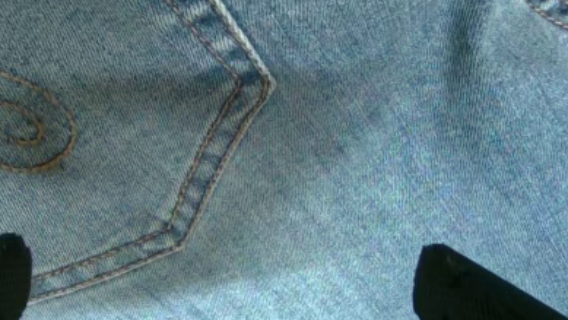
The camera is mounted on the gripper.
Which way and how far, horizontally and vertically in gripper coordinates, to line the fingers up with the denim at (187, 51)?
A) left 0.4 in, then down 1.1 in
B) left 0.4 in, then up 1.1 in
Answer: B)
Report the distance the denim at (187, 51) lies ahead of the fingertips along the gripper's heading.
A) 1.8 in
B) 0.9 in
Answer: A)
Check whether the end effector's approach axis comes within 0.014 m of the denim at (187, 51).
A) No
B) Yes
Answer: A)
